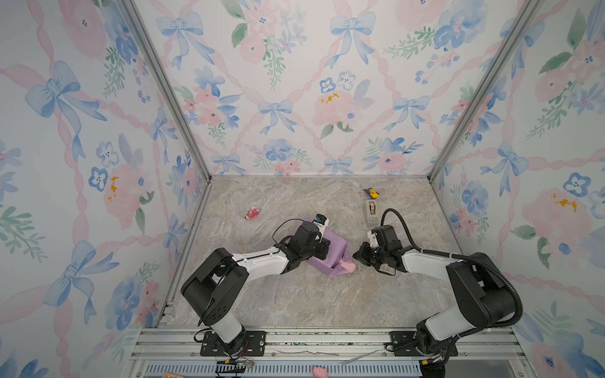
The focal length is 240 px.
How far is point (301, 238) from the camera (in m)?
0.701
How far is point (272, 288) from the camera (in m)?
0.880
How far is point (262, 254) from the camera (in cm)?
58.6
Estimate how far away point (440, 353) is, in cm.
73.6
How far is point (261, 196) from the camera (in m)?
1.164
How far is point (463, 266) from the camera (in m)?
0.489
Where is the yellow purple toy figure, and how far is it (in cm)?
(374, 194), 114.5 cm
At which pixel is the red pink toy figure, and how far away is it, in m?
(254, 212), 1.066 m
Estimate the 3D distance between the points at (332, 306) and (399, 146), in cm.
80.2
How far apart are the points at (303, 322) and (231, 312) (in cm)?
32.0
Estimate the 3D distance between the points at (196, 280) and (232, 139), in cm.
78.9
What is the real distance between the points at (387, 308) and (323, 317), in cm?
23.0
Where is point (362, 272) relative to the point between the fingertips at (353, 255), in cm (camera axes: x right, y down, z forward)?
3.0, 5.8, -2.9
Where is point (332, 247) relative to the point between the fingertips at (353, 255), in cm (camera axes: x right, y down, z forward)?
-9.1, -4.3, -4.3
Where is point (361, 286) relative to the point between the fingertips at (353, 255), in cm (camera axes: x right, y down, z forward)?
1.7, 10.1, -6.3
